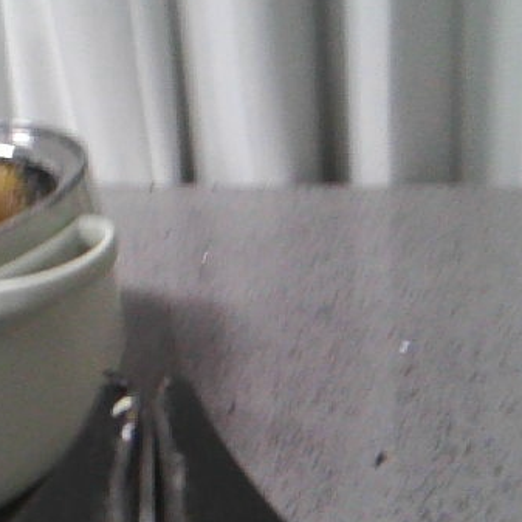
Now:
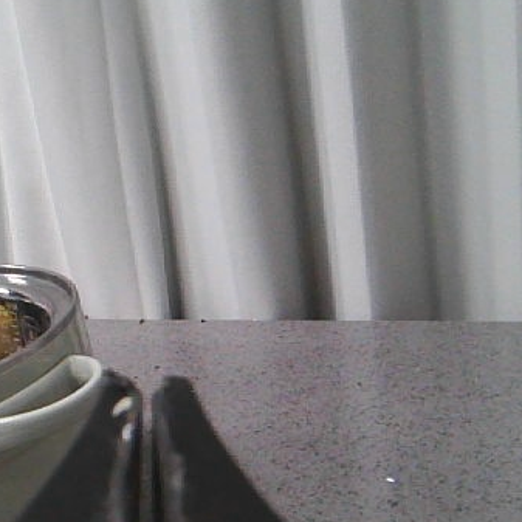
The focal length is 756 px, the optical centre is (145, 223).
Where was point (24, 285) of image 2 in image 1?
[29, 146]
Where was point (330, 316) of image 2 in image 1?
[346, 180]
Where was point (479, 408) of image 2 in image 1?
[498, 275]
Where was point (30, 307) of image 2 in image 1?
[36, 169]
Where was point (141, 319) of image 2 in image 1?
[152, 182]
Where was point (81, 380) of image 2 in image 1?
[90, 242]
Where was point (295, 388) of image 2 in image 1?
[308, 253]
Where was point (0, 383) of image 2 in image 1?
[6, 249]
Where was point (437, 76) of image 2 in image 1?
out of view
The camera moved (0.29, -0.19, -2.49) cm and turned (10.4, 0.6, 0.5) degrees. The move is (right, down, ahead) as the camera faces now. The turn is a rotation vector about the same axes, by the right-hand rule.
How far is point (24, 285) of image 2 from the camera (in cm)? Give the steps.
In image 1: (29, 146)
Lens distortion: small
Corrected for the turn = (29, 146) rotated by (-10.4, -0.6, -0.5) degrees = (21, 285)
Shift in x = 21 - 24 = -3 px, too small to triangulate
Depth ~ 47.2 cm
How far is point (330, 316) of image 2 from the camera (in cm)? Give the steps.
In image 1: (346, 180)
Lens distortion: small
Corrected for the turn = (346, 180) rotated by (-10.4, -0.6, -0.5) degrees = (339, 316)
Shift in x = 339 - 330 = 9 px, too small to triangulate
Depth ~ 73.4 cm
